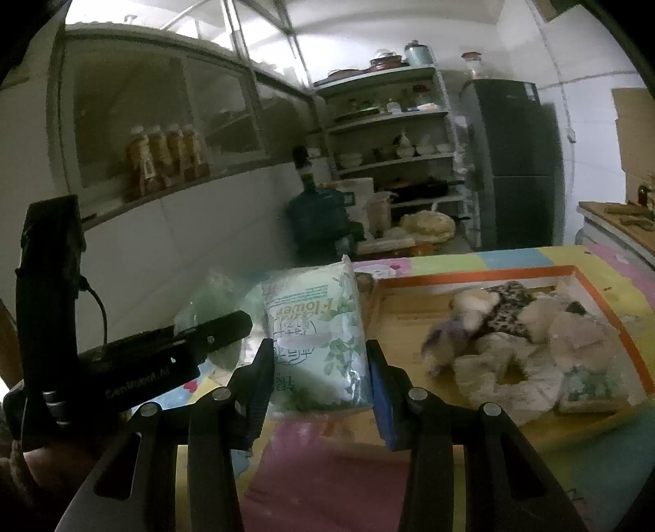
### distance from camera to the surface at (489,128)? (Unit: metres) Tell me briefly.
Around 1.197 m.

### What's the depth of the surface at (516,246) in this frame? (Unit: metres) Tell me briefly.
I'd estimate 1.530 m.

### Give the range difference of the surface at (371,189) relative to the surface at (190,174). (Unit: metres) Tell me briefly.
By about 0.712 m.

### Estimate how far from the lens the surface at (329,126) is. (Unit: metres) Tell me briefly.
It's 1.720 m away.

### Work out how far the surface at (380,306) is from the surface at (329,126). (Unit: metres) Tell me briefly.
I get 1.865 m.

